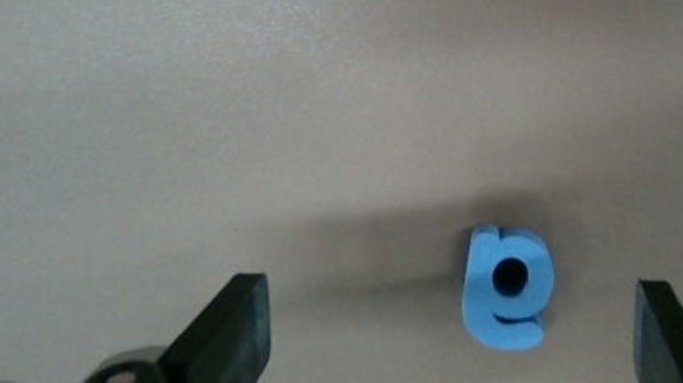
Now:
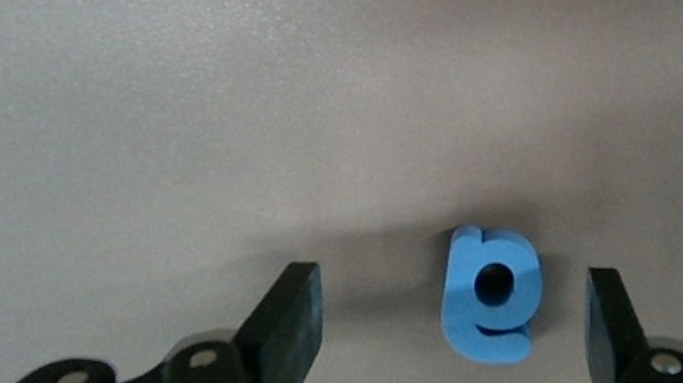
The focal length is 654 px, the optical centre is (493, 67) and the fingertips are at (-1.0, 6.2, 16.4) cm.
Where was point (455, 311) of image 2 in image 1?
[474, 302]
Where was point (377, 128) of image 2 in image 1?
[405, 135]
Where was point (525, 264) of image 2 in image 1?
[538, 259]
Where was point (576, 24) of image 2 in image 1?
[585, 43]
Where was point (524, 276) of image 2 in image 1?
[537, 270]
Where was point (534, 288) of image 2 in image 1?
[546, 281]
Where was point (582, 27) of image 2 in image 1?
[591, 46]
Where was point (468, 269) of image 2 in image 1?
[487, 263]
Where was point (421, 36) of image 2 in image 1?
[446, 52]
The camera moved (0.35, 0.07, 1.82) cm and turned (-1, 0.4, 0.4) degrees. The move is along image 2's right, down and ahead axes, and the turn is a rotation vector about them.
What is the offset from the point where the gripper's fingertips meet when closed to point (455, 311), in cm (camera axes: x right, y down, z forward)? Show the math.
Same point in image 1: (474, 302)
Lens distortion: small
With the camera's turn undone = (474, 302) rotated by (1, -0.4, -0.4) degrees = (471, 289)
Shift in y = 289 − 311 = -22 px
Pixels from centre = 289 − 67 = 222 px
Depth = (focal length × move down − pixels from centre × move ahead) / shift = (654 × 0.07 − 222 × 1.82) / (-22) = (45.78 − 404.04) / (-22) = -358.26 / (-22) = 16.3 cm
Right of the camera = (x − centre x) × depth / focal length = (455 − 493) × 16.3 / 654 = -0.9 cm
Down from the camera = (y − centre y) × depth / focal length = (311 − 67) × 16.3 / 654 = 6.1 cm
From the fingertips = (right, down, depth) − fingertips = (-0.9, 6.1, 16.3) − (-1.0, 6.2, 16.4) = (0.1, -0.1, -0.1) cm
Would closing now pinch that exact spot? yes
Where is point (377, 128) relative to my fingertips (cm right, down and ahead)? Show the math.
Same point in image 1: (405, 135)
Lens distortion: small
With the camera's turn undone = (405, 135) rotated by (1, -0.4, -0.4) degrees = (401, 124)
Shift in x = 401 − 377 = 24 px
Pixels from centre = 401 − 493 = -92 px
Depth = (focal length × move right − pixels from centre × move ahead) / shift = (654 × 0.35 − (-92) × 1.82) / 24 = (228.9 − (-167.44)) / 24 = 396.34 / 24 = 16.5 cm
Right of the camera = (x − centre x) × depth / focal length = (377 − 493) × 16.5 / 654 = -2.9 cm
Down from the camera = (y − centre y) × depth / focal length = (128 − 67) × 16.5 / 654 = 1.5 cm
From the fingertips = (right, down, depth) − fingertips = (-2.9, 1.5, 16.5) − (-1.0, 6.2, 16.4) = (-1.9, -4.7, 0.1) cm
Would closing now pinch that exact spot? no
